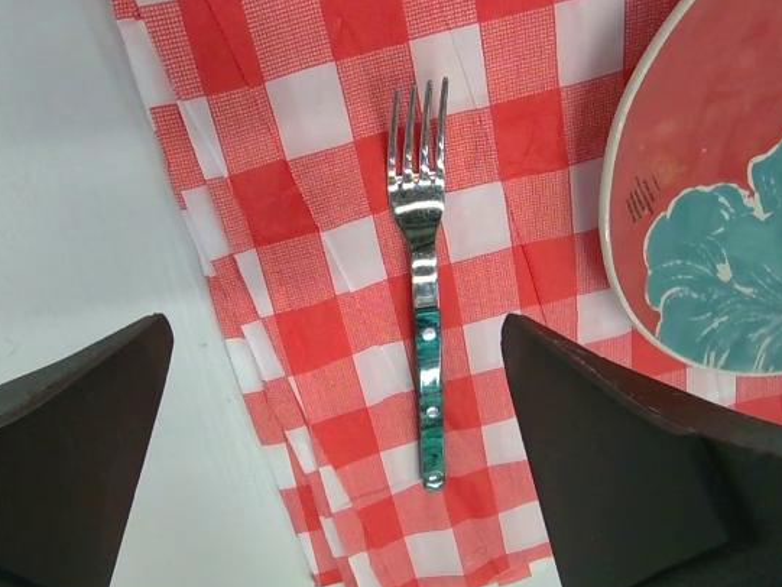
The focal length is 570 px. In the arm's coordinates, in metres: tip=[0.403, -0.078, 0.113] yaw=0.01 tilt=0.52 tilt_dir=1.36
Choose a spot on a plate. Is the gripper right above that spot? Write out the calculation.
Plate: pixel (701, 162)
Going straight down, the gripper lands at: (310, 222)
Offset right in the picture: about 0.165 m
Offset up in the picture: about 0.022 m
Picture right, in the arm's axes = (cos(yaw), sin(yaw)) = (cos(0.01), sin(0.01)) = (1.000, 0.010)
Picture up, in the arm's axes = (-sin(yaw), cos(yaw)) = (-0.010, 1.000)
Move = offset right * picture right + offset up * picture up = 0.165 * (1.000, 0.010) + 0.022 * (-0.010, 1.000) = (0.165, 0.024) m
New position = tip + move = (0.403, -0.078) + (0.165, 0.024) = (0.568, -0.054) m
Distance to move = sqrt(0.165^2 + 0.024^2) = 0.167 m
Lined up (within 0.02 m)? 0.167 >= 0.02, so no
